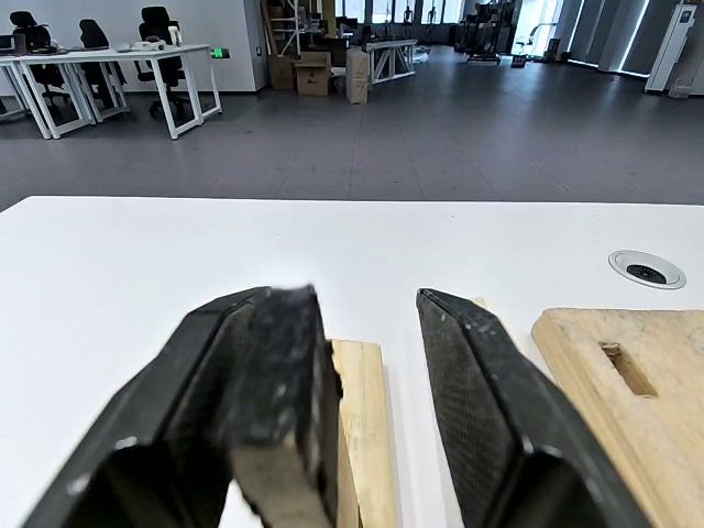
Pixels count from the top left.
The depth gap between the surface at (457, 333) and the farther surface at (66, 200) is 34 cm.
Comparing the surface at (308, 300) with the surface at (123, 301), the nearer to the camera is the surface at (308, 300).
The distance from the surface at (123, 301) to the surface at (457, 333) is 28 cm.
